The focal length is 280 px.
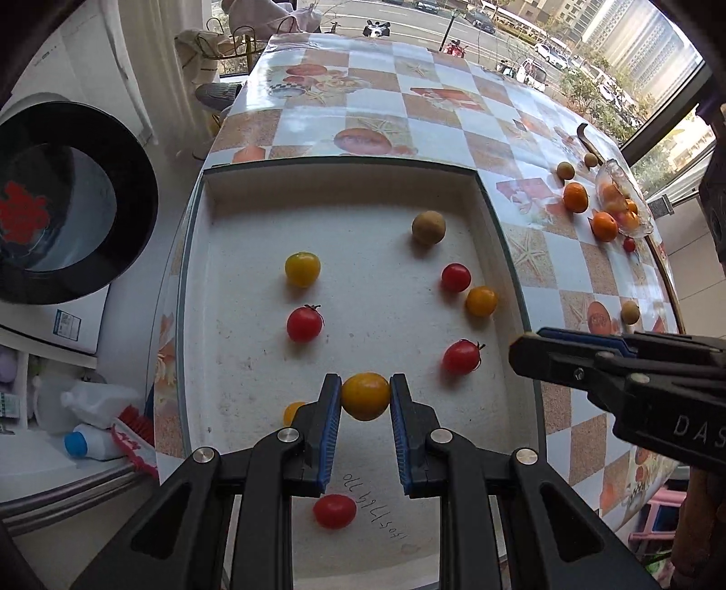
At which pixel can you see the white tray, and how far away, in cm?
(345,182), 19.3 cm

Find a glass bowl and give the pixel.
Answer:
(622, 204)

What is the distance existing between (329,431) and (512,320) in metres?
0.148

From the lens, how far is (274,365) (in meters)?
0.159

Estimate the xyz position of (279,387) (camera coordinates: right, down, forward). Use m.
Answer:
(-0.051, 0.046, 0.156)

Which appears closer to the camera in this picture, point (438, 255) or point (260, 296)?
point (260, 296)

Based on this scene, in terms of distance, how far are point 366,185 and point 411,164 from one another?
0.038 m

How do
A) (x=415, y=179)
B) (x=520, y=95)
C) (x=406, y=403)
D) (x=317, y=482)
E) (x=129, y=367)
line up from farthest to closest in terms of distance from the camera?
(x=129, y=367) → (x=520, y=95) → (x=415, y=179) → (x=406, y=403) → (x=317, y=482)

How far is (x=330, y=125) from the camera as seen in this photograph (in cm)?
22.7

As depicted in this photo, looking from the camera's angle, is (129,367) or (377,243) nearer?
(377,243)

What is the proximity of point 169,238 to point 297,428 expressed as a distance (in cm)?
94.3

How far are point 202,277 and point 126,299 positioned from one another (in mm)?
813

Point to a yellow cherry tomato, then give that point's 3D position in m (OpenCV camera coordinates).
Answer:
[365, 396], at (0.000, 0.035, 0.110)

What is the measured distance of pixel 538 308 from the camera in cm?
20.7

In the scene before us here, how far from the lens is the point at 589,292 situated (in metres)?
0.226

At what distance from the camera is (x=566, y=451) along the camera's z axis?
6.92 inches

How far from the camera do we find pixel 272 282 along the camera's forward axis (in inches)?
6.82

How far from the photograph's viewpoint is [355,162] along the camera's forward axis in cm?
17.9

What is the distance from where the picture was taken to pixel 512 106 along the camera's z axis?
0.311 meters

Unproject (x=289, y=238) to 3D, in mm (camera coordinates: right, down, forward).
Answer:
(-53, -49, 184)
